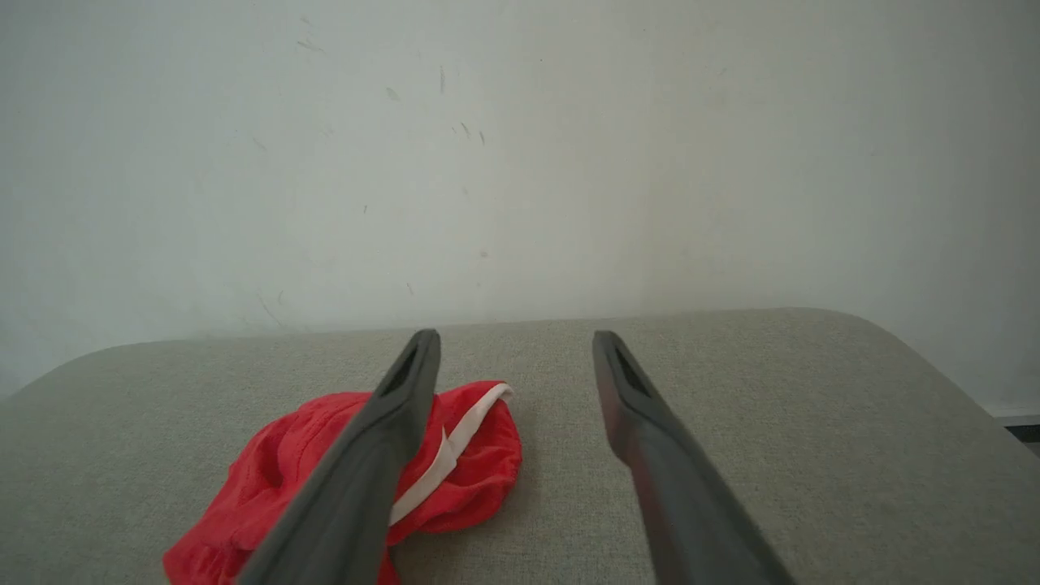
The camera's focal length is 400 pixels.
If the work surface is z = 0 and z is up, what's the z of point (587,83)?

About 0.238 meters.

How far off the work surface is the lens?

About 0.238 meters.

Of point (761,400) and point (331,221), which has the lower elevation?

Point (761,400).

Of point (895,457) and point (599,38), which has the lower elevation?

Point (895,457).

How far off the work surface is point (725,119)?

About 0.187 meters.

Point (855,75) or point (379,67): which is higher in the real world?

Point (379,67).

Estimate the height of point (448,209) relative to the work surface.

About 0.107 meters.

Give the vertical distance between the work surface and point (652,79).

About 0.236 meters.

